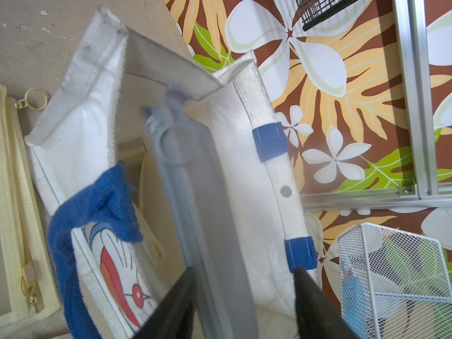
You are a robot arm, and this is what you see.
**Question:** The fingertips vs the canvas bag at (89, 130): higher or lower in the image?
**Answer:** Lower.

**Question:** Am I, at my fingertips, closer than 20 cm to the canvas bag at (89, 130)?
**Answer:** Yep.

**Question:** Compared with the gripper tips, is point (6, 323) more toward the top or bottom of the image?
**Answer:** Bottom.

